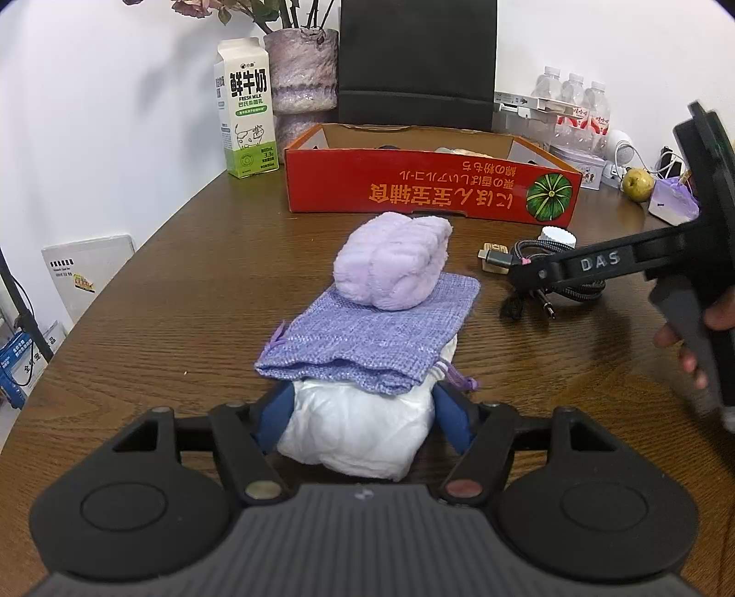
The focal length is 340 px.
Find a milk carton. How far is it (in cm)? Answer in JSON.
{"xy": [241, 69], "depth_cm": 39.0}
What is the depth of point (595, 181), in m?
0.51
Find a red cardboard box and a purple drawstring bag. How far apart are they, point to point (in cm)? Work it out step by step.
Red cardboard box: at (338, 168), depth ≈ 32.1 cm
Purple drawstring bag: at (340, 339), depth ≈ 16.1 cm
Difference in the image plane ≈ 15.3 cm
Depth difference = 32.1 - 16.1 = 16.0 cm
Straight-line distance = √(difference in the image plane² + depth difference²) = √(15.3² + 16.0²) = 22.1 cm
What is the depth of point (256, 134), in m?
0.46
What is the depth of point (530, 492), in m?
0.05
